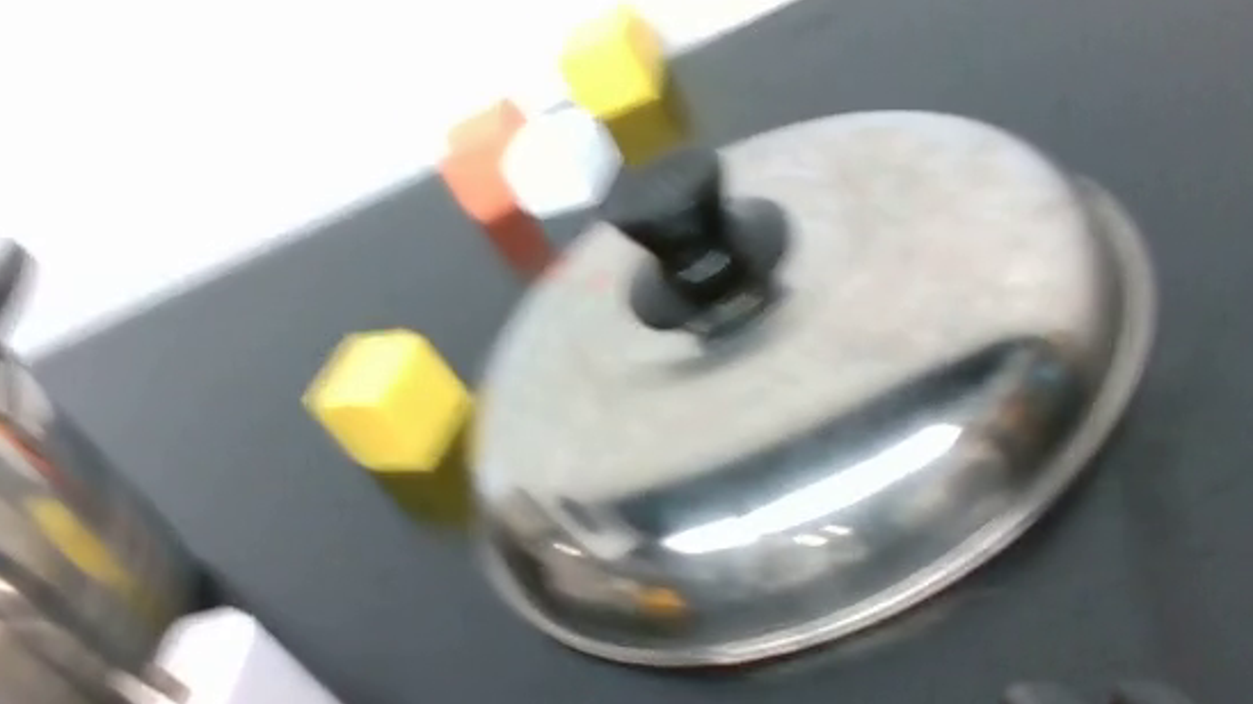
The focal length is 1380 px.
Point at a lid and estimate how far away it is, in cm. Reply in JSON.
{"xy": [842, 362], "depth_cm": 37.0}
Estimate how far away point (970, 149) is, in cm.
41.8
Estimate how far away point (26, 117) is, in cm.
73.3
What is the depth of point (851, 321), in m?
0.379
